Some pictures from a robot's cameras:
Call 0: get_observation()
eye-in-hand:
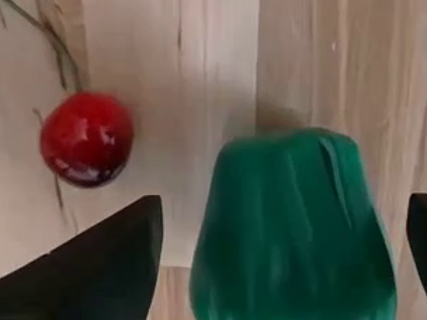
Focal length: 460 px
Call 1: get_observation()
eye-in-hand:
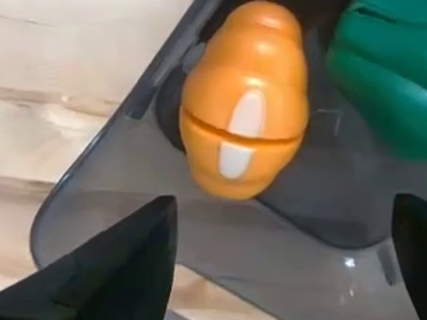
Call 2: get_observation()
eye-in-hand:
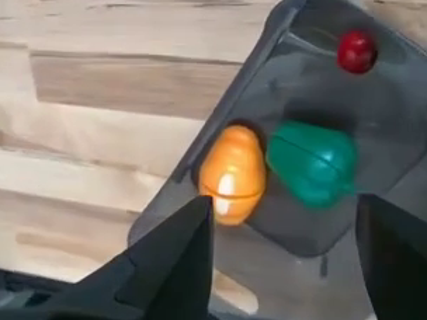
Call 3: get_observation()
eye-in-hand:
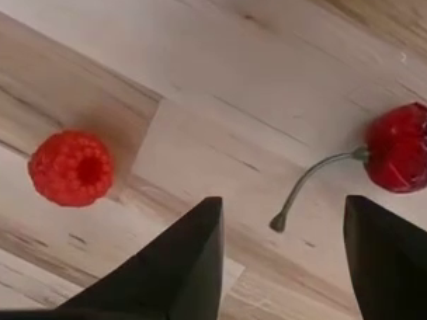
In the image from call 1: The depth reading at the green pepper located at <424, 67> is 12.5 cm.
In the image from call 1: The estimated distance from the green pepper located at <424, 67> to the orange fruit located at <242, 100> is 5.3 cm.
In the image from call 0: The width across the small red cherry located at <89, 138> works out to 2.3 cm.
